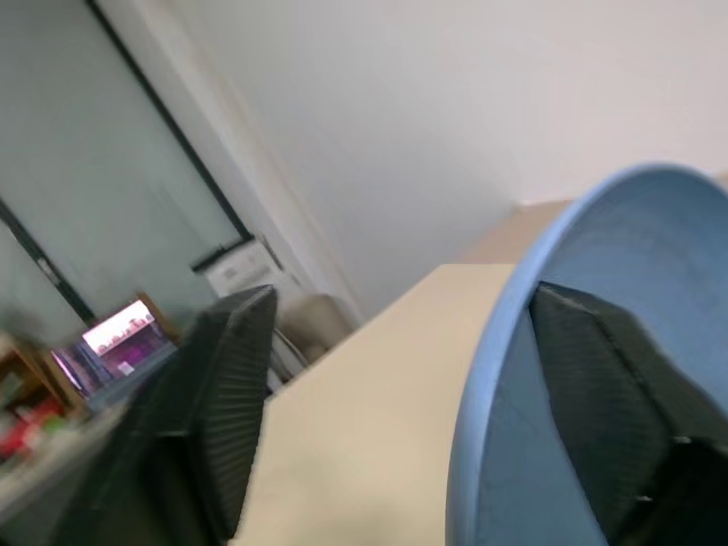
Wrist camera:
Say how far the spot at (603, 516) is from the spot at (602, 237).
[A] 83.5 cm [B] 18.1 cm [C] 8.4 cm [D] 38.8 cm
C
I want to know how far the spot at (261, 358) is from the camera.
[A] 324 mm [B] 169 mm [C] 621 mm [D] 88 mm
D
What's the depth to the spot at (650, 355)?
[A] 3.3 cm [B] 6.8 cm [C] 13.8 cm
B
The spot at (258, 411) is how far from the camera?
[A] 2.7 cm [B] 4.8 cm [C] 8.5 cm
C
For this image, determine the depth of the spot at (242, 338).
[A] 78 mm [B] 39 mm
A
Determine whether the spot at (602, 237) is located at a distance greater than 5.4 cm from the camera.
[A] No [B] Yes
B
